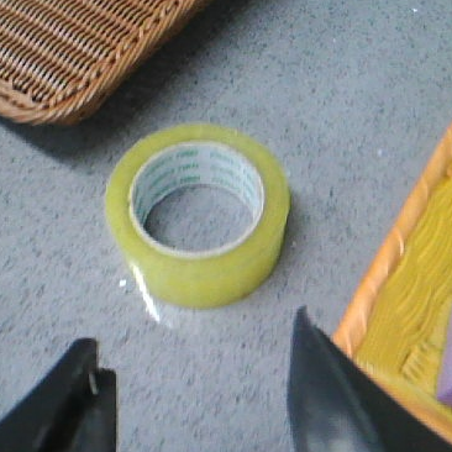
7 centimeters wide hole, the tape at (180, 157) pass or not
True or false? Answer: false
